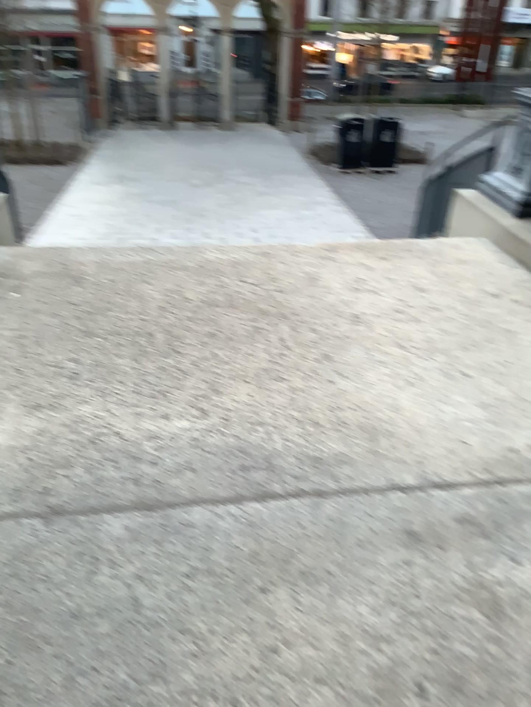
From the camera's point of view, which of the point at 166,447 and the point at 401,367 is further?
the point at 401,367

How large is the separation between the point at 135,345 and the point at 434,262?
206cm

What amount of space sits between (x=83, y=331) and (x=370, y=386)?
143 centimetres

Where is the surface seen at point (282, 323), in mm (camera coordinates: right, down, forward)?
(92, -118, 3039)

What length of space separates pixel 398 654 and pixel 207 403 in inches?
47.6

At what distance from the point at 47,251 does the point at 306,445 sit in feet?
8.02

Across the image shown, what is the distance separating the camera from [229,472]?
2.05 metres

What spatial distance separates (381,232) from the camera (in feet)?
14.4

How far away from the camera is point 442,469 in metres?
2.09

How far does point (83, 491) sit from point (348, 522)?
88 cm

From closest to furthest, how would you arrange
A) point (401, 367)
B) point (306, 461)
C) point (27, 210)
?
point (306, 461) → point (401, 367) → point (27, 210)

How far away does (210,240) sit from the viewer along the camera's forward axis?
403 cm

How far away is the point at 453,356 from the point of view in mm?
2762

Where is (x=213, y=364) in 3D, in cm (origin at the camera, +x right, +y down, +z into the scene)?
(-23, 9, 267)

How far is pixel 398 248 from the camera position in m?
3.98

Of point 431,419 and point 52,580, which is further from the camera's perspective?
point 431,419

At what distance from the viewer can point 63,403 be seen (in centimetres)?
238

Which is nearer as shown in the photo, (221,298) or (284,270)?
(221,298)

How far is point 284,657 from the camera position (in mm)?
1485

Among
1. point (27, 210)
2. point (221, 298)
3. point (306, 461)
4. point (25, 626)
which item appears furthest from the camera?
point (27, 210)

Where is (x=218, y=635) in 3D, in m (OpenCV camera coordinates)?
(-0.12, 0.76, 1.53)

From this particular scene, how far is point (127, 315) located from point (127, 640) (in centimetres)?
185

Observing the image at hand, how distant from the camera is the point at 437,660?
1.48 meters
